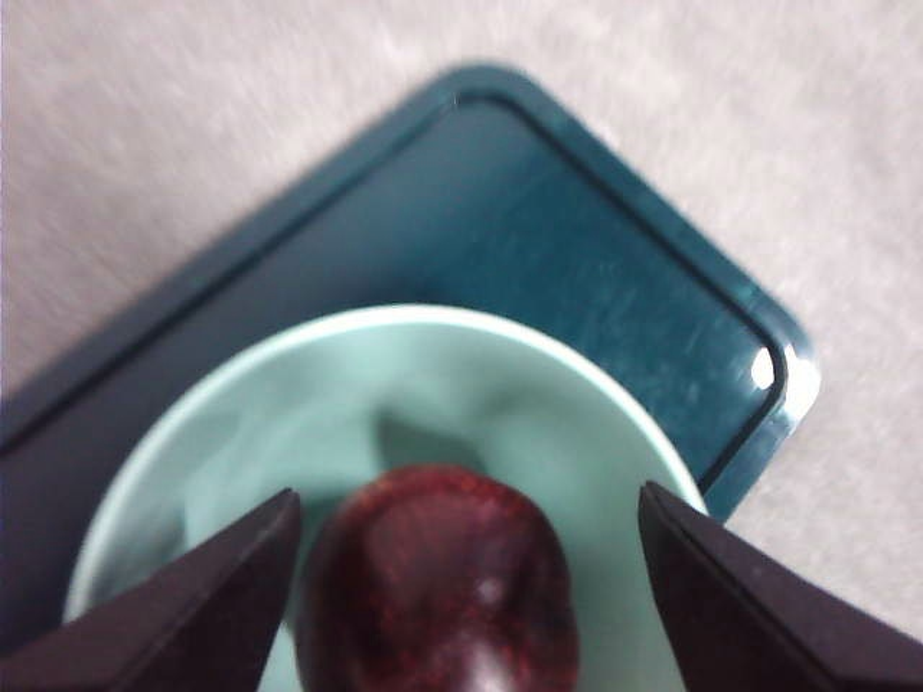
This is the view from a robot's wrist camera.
* **tool-frame up/down offset to the plum:** down: 1.0 centimetres
* **the plum L-R distance from jaws:** left: 0.7 centimetres
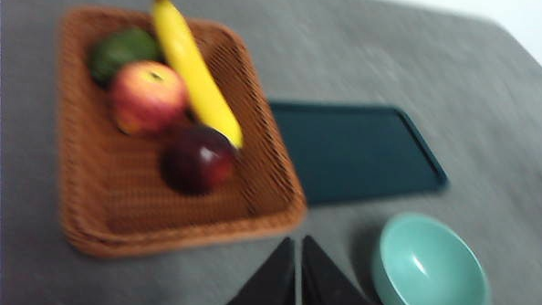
* **tool-frame up/down offset to the green fruit located at <122, 48>:** up: 1.9 centimetres
* **the yellow banana L-R distance from jaws:** left: 11.5 centimetres
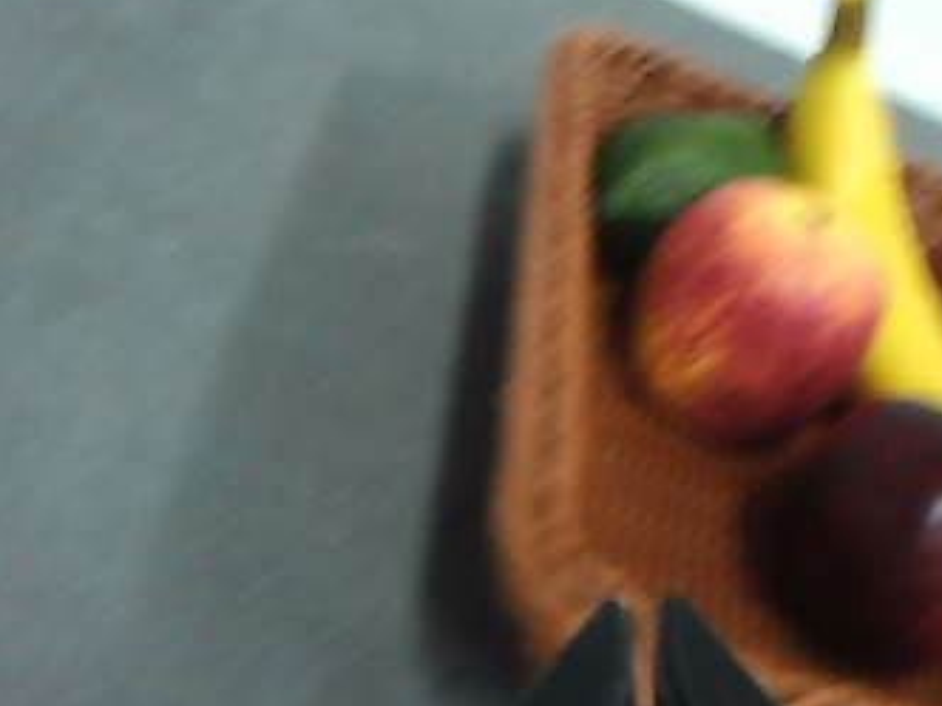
* **the plum L-R distance from jaws:** right: 6.0 centimetres
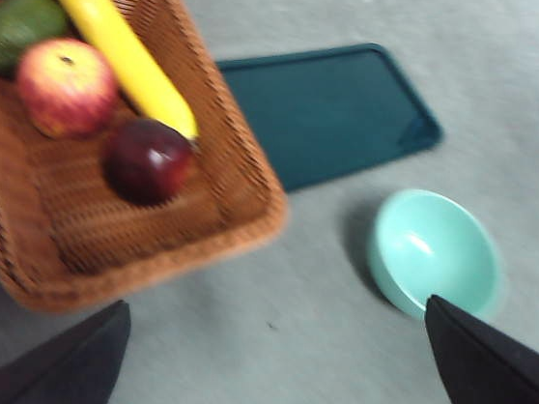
* **the red-yellow apple L-R distance from jaws:** left: 15.1 centimetres
